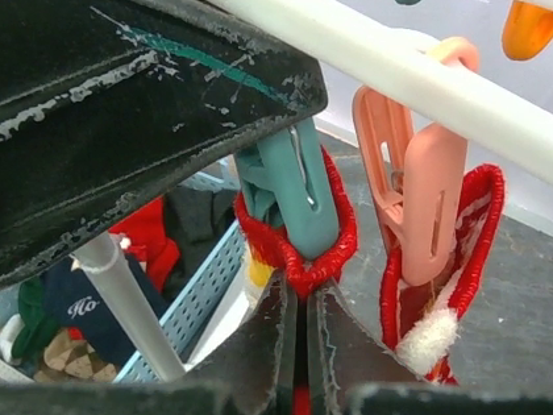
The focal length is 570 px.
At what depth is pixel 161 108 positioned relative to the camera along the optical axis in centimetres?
10.8

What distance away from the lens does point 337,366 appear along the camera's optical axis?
0.082 meters

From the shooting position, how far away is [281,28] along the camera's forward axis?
0.107 metres

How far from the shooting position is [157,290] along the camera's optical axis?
54.5 centimetres

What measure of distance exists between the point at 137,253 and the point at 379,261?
0.253m

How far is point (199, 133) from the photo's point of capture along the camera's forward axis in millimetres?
113

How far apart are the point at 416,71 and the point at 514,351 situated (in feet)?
1.661

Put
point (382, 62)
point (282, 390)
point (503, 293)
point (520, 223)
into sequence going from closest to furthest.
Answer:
point (282, 390)
point (382, 62)
point (503, 293)
point (520, 223)

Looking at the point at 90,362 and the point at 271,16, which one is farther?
the point at 90,362

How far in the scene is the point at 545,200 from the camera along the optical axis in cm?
61.4

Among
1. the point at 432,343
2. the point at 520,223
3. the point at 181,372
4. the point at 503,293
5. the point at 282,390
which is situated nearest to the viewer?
the point at 282,390

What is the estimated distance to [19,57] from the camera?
96 millimetres

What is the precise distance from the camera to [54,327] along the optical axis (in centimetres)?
57.3

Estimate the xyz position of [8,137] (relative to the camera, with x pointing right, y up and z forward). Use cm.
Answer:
(-4.4, 1.2, 9.8)

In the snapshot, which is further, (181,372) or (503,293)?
(503,293)

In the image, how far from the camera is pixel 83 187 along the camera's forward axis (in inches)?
4.25

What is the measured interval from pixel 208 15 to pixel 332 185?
52mm

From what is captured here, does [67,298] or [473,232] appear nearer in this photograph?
[473,232]

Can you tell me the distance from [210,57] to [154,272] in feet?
1.569

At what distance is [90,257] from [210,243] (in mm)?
267

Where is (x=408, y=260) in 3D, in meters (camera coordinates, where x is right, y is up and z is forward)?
(0.033, -0.013, 0.138)

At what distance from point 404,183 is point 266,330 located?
4.8 centimetres

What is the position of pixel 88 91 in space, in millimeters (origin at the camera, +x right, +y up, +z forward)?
(-32, 20, 99)
